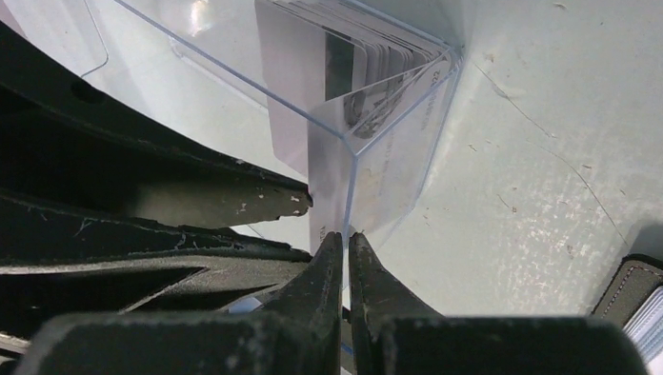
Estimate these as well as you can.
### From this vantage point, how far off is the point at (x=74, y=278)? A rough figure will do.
Maybe 12 cm.

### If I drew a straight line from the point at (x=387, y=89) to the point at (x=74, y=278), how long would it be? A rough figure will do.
11 cm

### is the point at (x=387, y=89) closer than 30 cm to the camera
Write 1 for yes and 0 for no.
1

